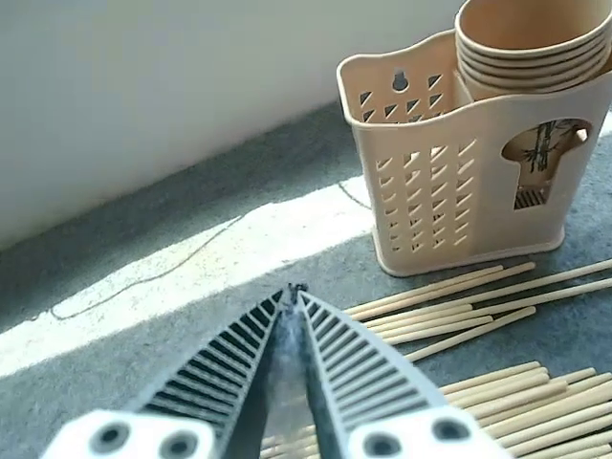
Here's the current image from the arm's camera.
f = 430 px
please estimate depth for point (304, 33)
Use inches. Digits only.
17.7
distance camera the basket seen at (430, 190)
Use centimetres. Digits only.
27.5
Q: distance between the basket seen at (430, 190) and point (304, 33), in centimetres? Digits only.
26.3
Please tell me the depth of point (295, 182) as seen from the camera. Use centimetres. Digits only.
45.0
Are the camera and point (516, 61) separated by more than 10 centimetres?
Yes.
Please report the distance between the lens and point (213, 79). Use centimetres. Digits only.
45.0
